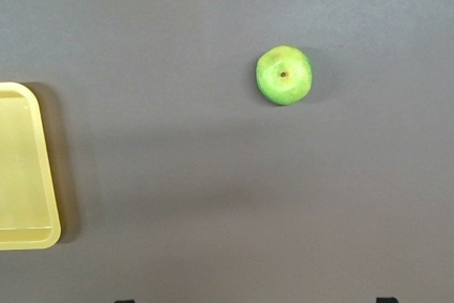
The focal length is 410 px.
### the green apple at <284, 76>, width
Just about 7.5 centimeters.

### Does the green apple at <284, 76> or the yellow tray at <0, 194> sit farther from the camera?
The yellow tray is further away.

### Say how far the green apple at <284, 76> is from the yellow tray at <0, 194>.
Around 49.9 centimeters, point to point.

